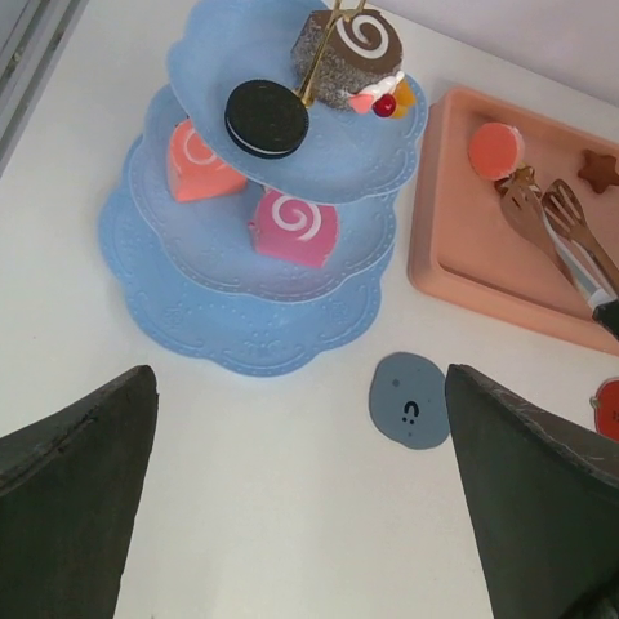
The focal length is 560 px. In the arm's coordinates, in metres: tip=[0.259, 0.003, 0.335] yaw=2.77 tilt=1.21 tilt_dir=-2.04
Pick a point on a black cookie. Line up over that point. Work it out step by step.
Black cookie: at (265, 110)
Going straight down, the gripper lands at: (207, 456)
Gap right in the picture ≈ 0.006 m
Gap up in the picture ≈ 0.169 m
Picture right, in the arm's axes = (cos(yaw), sin(yaw)) = (cos(2.77), sin(2.77)) = (-0.932, 0.363)
Picture up, in the arm's axes = (-sin(yaw), cos(yaw)) = (-0.363, -0.932)
Move = gap right × picture right + gap up × picture up = 0.006 × (-0.932, 0.363) + 0.169 × (-0.363, -0.932) = (-0.067, -0.155) m
Goal = tip + move = (0.259, 0.003) + (-0.067, -0.155) = (0.192, -0.152) m
Length of the move = √((-0.067)² + (-0.155)²) = 0.169 m
Lined up before moving (within 0.02 m)? 0.169 ≥ 0.02, so no
